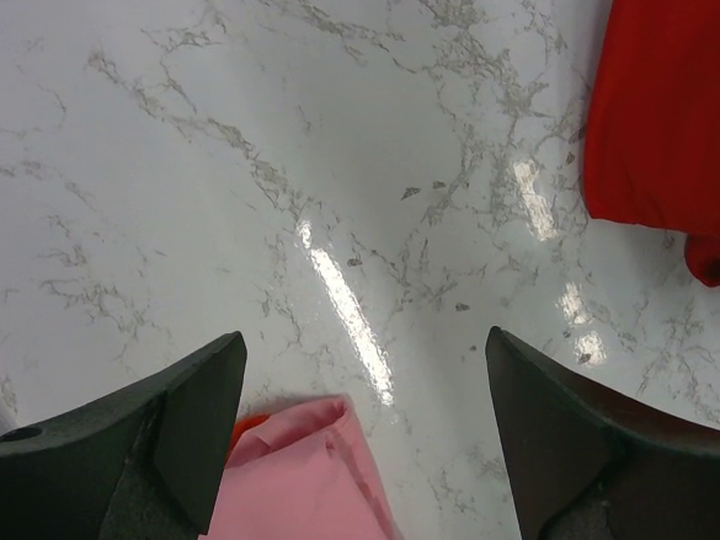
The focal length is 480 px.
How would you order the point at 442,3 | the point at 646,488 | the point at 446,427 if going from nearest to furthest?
the point at 646,488
the point at 442,3
the point at 446,427

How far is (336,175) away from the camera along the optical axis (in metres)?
0.332

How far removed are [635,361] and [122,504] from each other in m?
0.380

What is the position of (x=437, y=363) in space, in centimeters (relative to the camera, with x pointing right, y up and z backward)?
(5.8, -7.1, -36.1)

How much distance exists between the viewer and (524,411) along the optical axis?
11.2 centimetres

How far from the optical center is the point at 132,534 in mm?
79

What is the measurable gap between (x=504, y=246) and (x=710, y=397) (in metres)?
0.211

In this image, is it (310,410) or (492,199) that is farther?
(310,410)

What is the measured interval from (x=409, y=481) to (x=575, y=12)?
35.9 cm

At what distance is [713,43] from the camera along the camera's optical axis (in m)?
0.271

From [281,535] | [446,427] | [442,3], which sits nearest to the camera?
[442,3]

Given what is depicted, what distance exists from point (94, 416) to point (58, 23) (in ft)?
1.075

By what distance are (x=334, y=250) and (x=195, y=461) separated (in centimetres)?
24.4

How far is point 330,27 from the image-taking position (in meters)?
0.312

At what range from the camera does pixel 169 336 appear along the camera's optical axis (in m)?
0.357

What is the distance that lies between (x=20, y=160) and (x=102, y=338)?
5.30 inches

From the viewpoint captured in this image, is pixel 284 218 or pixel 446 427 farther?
pixel 446 427

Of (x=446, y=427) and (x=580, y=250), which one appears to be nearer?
(x=580, y=250)

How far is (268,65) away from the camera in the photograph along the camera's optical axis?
31.7 cm

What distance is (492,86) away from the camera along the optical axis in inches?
12.58

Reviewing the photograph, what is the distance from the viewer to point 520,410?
0.117 m

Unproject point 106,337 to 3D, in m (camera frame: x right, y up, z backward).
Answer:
(-0.188, -0.050, -0.357)

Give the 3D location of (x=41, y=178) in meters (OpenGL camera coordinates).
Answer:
(-0.218, 0.062, -0.333)
